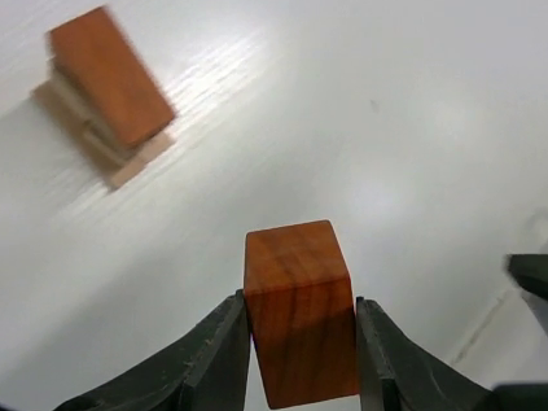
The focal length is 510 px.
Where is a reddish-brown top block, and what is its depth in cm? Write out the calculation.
Pixel: (93, 53)
Opposite edges: (86, 94), (139, 59)
Span in the image = √((139 − 86)² + (94 − 59)²) = 64 px
True span ≈ 3.0 cm
Distance = focal length × true span ÷ span in the image = 510 × 3.0 ÷ 64 = 23.9 cm
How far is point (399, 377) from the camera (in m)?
0.086
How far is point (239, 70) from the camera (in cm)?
37.0
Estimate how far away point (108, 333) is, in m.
0.336
